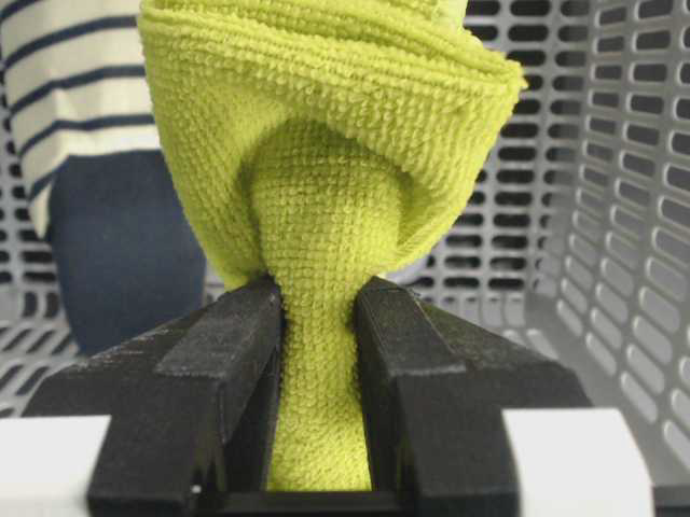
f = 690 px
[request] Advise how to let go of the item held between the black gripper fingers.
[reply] Lower it to where it should go, then open the fingers fully so the fabric doesn't snag.
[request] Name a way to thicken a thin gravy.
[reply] Stir in a cornstarch slurry
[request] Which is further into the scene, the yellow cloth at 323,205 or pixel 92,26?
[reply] Pixel 92,26
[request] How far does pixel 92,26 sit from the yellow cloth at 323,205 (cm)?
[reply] 17.6 cm
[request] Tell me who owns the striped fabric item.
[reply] Can't tell from the photo
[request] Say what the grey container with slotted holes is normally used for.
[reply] Holding laundry or household items
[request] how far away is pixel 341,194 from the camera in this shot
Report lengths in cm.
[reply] 13.7 cm
